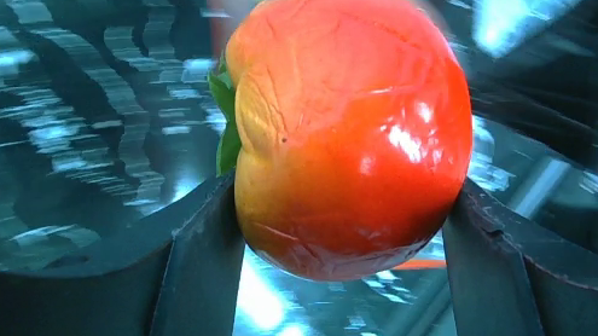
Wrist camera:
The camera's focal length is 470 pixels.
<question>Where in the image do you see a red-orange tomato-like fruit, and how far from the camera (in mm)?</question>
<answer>(x=346, y=133), 102 millimeters</answer>
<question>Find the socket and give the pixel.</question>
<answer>I can't answer that: there isn't a socket in the photo.</answer>
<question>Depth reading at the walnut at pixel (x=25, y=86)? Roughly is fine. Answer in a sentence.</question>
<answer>I can't tell, because I don't see any walnut.</answer>
